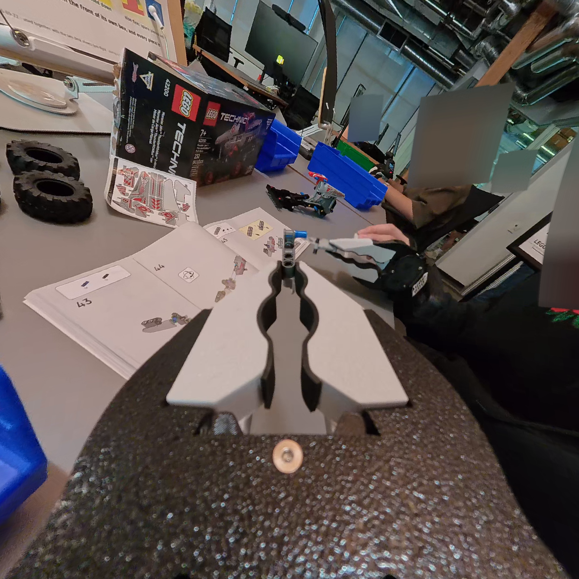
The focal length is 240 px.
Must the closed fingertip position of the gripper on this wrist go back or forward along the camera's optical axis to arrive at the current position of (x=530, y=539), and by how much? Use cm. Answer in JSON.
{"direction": "back", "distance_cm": 11.0}

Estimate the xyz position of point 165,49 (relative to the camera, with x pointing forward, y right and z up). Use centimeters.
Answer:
(38.4, -19.7, 37.9)

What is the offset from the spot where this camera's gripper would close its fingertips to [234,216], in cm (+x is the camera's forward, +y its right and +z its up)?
(26.7, -9.5, 11.2)

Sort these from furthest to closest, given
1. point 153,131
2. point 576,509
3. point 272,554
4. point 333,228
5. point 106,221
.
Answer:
point 333,228
point 153,131
point 106,221
point 576,509
point 272,554

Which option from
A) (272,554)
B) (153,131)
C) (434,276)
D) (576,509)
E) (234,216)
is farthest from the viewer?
(234,216)

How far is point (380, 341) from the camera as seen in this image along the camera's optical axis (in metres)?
0.082

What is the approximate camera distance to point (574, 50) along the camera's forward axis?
238.1cm

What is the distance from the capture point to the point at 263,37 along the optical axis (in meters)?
4.848

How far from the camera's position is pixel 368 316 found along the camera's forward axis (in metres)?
0.094

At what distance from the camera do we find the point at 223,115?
0.368 m

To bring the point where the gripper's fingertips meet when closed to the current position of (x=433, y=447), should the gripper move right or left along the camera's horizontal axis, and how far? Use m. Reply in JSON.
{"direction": "right", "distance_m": 0.033}

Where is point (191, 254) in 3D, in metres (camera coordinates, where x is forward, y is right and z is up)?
(0.277, -0.112, 0.040)

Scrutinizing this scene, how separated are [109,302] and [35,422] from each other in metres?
0.094

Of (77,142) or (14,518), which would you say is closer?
(14,518)

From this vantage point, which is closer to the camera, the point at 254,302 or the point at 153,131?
the point at 254,302

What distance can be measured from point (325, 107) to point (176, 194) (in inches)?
46.41

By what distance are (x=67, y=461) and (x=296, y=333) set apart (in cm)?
21.1

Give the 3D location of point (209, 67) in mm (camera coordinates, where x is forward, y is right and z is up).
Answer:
(2834, -931, 2591)

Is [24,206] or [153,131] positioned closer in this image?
[24,206]

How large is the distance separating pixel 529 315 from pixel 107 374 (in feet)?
1.475

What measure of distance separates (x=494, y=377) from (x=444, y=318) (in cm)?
11.1

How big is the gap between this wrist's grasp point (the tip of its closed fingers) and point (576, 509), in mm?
280

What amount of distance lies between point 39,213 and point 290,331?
0.271 m

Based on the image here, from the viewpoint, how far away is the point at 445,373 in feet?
1.082

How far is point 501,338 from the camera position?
314mm

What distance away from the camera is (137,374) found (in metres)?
0.071

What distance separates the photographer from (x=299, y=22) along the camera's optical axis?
15.529ft
